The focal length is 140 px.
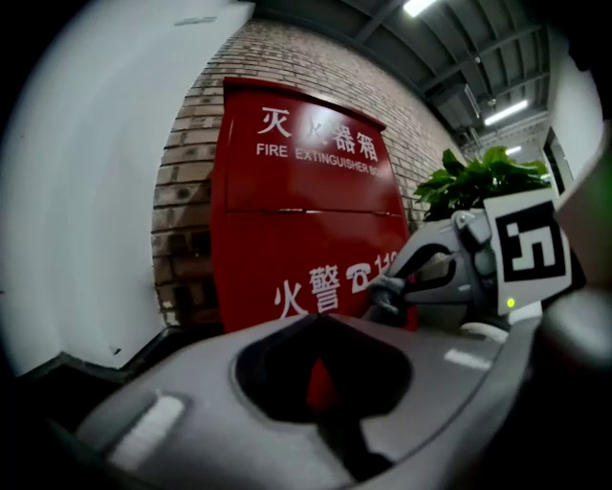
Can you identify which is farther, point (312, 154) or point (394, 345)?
point (312, 154)

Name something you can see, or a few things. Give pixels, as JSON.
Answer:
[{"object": "green potted plant", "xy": [473, 182]}]

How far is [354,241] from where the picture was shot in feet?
0.670

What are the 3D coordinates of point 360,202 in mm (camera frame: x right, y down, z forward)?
(78, -64, 218)

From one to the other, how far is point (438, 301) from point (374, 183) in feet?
0.692

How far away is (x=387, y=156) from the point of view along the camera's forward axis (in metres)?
0.273

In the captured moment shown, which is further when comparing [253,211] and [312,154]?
[312,154]

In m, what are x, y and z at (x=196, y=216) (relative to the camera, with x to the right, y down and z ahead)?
(-0.270, -0.062, 0.287)

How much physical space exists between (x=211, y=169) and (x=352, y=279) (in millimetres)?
411

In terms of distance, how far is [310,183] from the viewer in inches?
7.28

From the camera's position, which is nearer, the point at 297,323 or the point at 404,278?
the point at 297,323

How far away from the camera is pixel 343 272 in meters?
0.191

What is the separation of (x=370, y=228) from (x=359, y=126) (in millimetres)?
223

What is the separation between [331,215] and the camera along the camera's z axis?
193 millimetres

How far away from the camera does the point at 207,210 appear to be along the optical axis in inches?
11.75

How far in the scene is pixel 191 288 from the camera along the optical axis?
0.268 m

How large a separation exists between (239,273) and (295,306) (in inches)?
2.91

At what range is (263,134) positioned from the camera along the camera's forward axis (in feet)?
0.540
